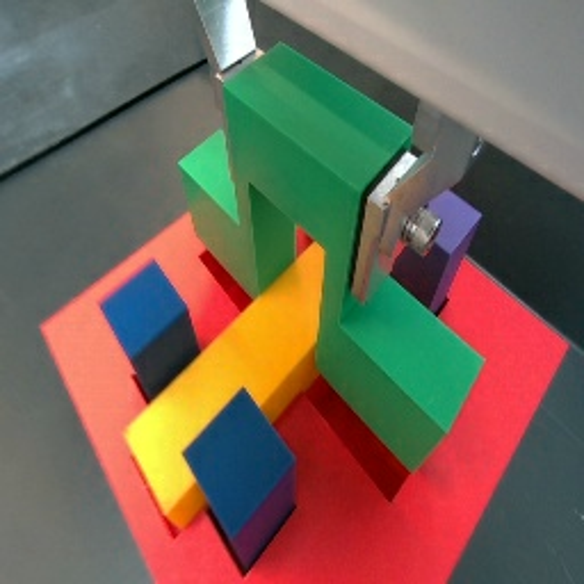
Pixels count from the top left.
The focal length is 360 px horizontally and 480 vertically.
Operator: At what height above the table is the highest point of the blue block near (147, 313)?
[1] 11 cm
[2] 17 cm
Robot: [1]
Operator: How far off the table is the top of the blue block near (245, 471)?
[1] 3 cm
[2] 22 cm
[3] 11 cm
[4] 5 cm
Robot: [3]
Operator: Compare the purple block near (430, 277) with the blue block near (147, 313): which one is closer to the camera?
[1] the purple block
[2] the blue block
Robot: [2]
